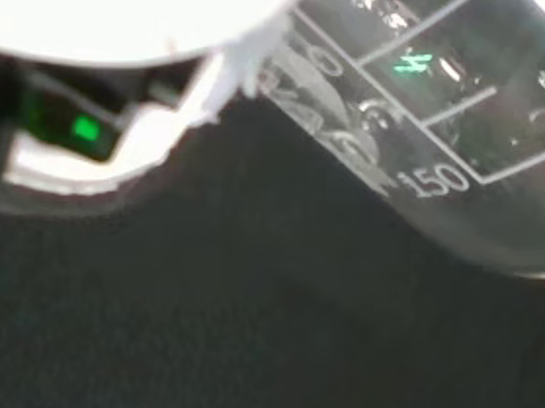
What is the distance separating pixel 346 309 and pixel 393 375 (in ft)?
0.083

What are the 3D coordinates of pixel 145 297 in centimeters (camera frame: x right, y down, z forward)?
(-3.1, 2.3, 28.8)

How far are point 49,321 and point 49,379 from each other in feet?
0.045

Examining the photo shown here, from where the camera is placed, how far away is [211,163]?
0.298 metres

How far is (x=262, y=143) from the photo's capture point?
0.307 metres

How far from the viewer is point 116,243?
283mm

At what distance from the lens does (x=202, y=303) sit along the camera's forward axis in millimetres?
298

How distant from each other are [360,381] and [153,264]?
0.240 feet

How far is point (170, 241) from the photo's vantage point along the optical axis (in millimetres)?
292

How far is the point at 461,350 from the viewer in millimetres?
347

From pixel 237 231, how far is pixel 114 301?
1.52 inches

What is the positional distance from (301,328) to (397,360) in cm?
3.4

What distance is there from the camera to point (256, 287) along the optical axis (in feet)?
1.006

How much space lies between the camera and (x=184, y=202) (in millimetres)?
294

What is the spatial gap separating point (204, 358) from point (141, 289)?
2.5cm

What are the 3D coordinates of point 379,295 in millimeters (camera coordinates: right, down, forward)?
(29, 25, 330)

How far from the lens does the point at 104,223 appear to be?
0.924 ft

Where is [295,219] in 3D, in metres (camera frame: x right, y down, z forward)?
(0.006, 0.004, 0.313)
